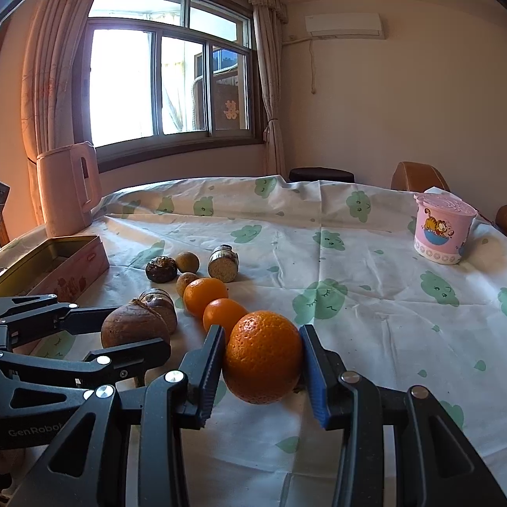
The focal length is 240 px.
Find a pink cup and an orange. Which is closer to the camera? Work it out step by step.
Pink cup: pixel (444, 218), depth ≈ 24.1 cm
Orange: pixel (262, 363), depth ≈ 9.1 cm
Depths: 9.1 < 24.1
Closer to the camera: orange
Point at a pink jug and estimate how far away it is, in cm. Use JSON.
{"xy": [67, 203], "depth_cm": 40.3}
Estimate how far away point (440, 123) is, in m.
1.43
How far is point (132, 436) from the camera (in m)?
0.10
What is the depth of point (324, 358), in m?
0.09
